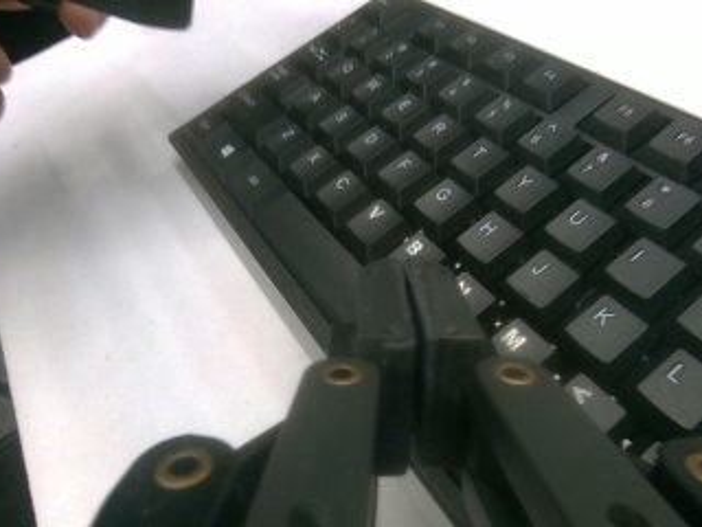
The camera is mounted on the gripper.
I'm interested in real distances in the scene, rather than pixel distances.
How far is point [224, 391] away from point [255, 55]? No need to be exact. Roughly 19 centimeters.
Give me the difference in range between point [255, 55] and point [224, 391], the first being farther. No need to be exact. Roughly 11 centimeters.
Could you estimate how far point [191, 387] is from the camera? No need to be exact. Roughly 15 centimeters.
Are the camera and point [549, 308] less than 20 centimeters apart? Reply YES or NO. YES.
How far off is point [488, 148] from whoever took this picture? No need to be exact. Roughly 15 centimeters.
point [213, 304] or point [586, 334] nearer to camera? Point [586, 334].
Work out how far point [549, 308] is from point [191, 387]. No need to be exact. Roughly 11 centimeters.
